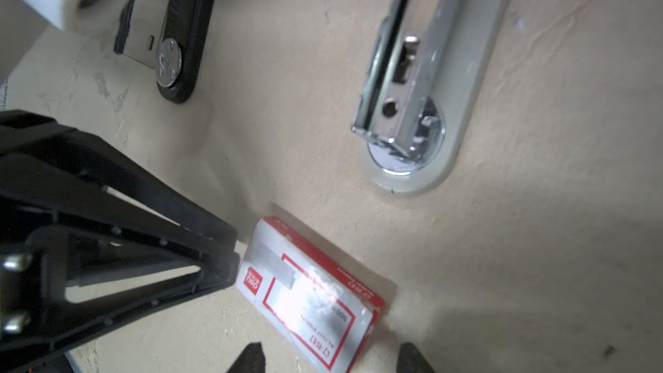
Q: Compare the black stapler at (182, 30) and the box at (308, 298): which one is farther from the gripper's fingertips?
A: The black stapler
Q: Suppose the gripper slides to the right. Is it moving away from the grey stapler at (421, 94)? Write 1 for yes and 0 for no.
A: 0
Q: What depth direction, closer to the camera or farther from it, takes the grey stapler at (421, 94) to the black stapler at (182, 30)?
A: Farther
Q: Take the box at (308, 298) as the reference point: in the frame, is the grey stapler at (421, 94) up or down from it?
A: Up
